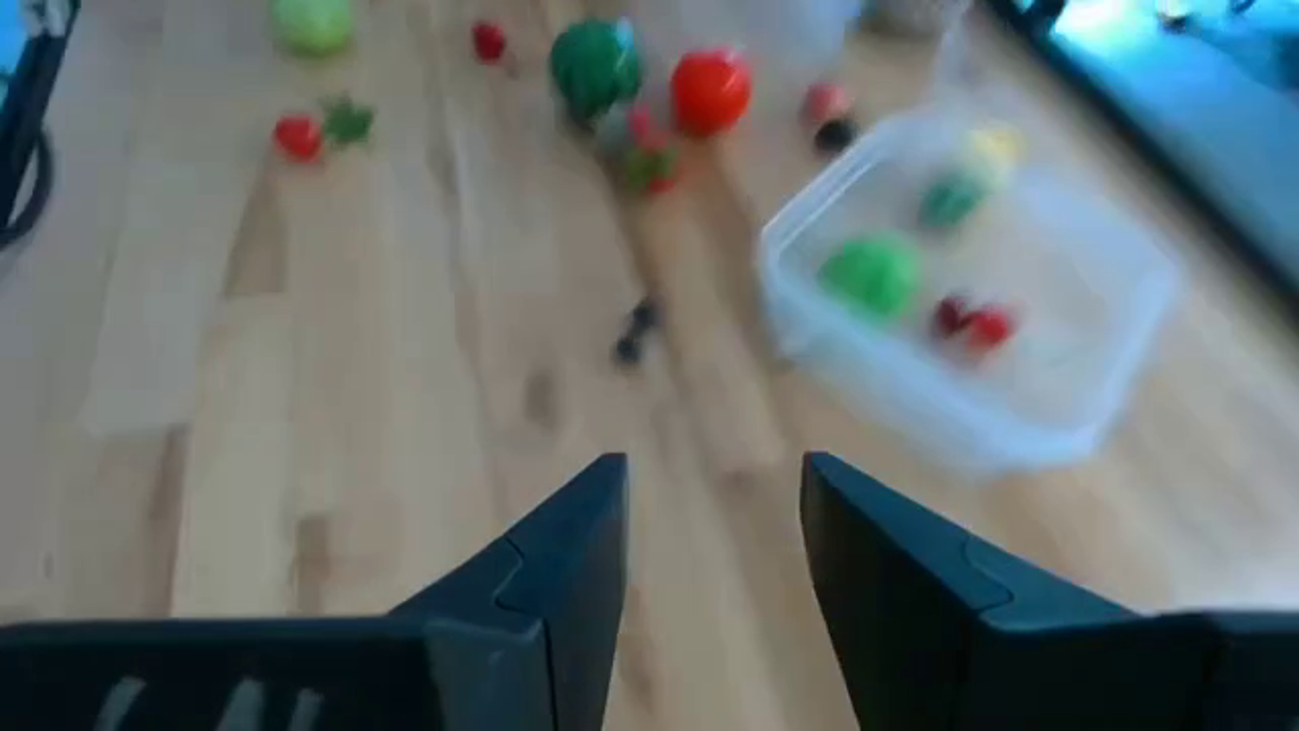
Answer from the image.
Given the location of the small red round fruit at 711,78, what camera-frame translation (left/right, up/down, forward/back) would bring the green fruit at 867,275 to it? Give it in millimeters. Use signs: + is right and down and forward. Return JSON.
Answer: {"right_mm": -72, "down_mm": -140, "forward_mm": 90}
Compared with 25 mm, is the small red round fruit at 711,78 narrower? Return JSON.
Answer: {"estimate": false}
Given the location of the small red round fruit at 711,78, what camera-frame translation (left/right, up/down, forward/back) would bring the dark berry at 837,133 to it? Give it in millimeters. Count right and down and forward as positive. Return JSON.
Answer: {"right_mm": -90, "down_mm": -25, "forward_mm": -30}
